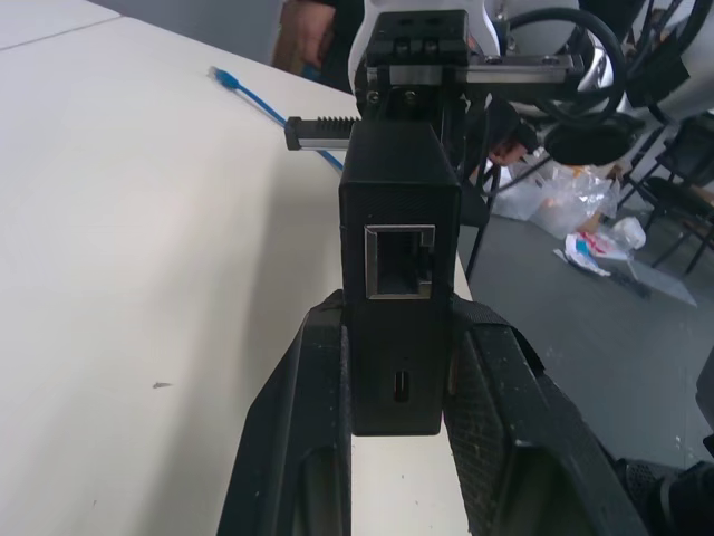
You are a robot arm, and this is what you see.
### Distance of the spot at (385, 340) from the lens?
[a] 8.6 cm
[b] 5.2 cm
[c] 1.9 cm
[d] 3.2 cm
[a]

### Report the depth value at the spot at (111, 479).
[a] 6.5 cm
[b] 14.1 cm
[b]

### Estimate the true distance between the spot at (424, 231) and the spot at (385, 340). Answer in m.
0.023 m.

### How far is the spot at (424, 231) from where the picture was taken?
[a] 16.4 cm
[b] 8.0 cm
[b]

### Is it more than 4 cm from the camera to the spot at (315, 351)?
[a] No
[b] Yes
[b]

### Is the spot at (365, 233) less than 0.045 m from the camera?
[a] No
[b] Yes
[a]

